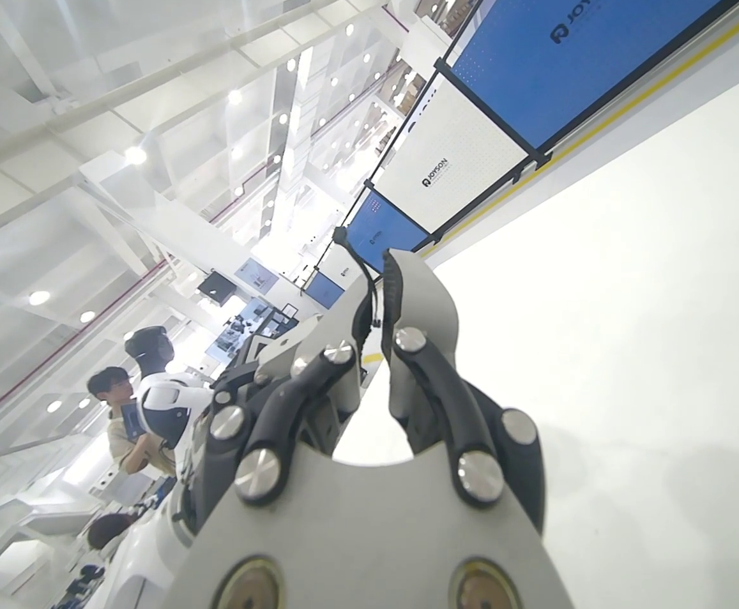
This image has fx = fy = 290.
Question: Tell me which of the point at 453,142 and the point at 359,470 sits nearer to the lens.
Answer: the point at 359,470

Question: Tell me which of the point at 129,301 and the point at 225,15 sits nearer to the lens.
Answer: the point at 225,15

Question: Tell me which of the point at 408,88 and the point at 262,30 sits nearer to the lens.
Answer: the point at 262,30

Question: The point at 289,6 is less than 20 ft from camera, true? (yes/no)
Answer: yes

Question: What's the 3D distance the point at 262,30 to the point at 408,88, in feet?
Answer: 9.6 ft

